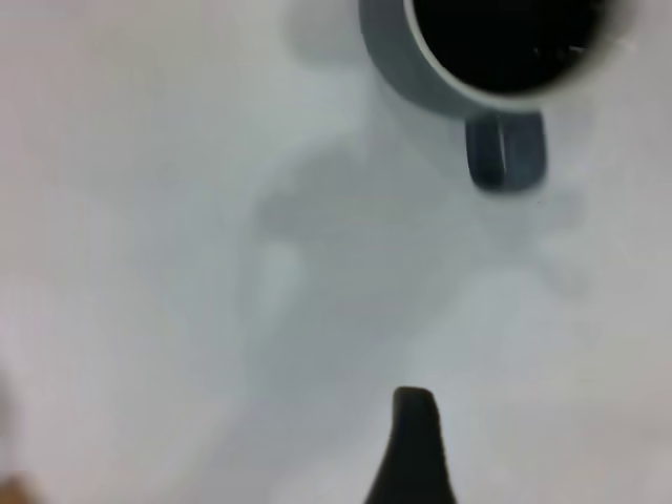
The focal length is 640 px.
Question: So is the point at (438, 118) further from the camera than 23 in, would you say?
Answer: nope

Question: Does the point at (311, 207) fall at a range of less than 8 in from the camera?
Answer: nope

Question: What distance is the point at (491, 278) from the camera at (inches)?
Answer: 13.3 in

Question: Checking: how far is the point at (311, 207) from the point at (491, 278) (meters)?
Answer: 0.103 m

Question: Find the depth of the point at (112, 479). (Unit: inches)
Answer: 14.3 in

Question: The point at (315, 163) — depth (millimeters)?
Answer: 313 mm

